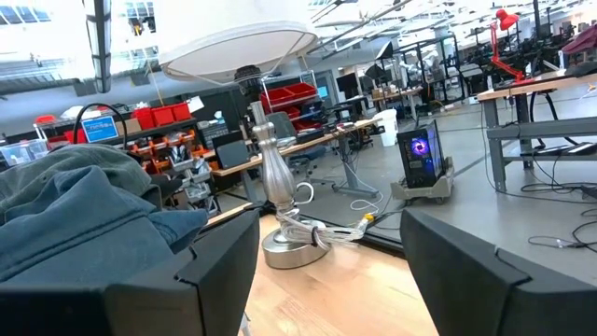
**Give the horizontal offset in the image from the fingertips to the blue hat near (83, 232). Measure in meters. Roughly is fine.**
left by 0.15 meters

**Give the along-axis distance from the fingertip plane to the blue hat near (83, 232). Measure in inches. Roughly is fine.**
3 inches

